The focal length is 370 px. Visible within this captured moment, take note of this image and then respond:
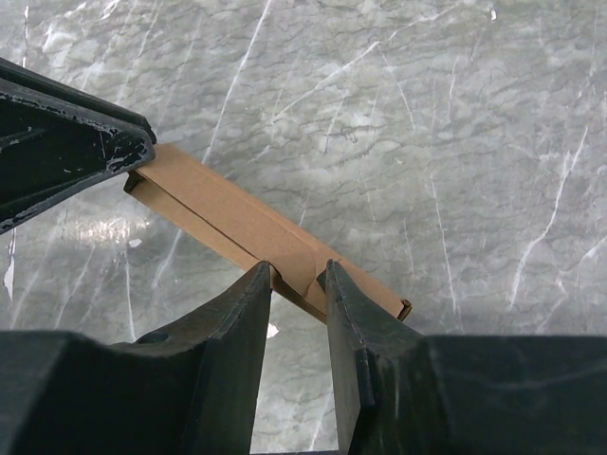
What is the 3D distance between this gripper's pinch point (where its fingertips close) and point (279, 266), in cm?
0.8

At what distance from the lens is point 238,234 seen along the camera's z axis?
15.6cm

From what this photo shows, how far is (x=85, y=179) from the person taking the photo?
13.9 centimetres

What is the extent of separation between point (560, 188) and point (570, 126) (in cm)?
4.3

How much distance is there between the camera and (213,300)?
104mm

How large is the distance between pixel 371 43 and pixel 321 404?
24.1 cm

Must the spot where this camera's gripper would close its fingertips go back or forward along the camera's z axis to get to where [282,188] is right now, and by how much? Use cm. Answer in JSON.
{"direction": "forward", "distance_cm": 9.7}

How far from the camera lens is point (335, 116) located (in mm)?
252

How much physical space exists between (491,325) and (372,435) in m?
0.20

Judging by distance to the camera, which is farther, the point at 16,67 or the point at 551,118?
the point at 551,118

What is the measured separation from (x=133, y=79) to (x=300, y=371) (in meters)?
0.23

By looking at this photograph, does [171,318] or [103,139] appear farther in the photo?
[171,318]

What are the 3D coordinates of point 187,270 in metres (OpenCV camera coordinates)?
(-0.080, 0.029, 0.242)

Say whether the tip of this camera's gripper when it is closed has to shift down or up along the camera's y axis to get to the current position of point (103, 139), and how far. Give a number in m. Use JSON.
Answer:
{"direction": "up", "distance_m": 0.050}

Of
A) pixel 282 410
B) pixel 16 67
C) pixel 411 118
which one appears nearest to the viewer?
pixel 16 67

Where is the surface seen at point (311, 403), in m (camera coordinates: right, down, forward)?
(0.001, 0.109, 0.227)

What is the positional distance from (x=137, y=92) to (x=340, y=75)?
0.14m

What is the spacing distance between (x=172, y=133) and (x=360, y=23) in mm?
152

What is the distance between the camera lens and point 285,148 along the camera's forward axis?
25.0 cm

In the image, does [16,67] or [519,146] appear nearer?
[16,67]

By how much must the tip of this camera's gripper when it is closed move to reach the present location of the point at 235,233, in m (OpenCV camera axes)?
(-0.026, -0.015, 0.007)

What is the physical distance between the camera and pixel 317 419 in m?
0.23

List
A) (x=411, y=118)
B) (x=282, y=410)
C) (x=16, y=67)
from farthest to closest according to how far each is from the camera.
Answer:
(x=411, y=118) → (x=282, y=410) → (x=16, y=67)

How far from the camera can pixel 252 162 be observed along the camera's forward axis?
0.820 feet

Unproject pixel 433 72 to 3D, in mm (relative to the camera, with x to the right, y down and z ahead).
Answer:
(84, -104, 254)

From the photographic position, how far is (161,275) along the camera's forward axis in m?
0.24

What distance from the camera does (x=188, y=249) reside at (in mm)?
244
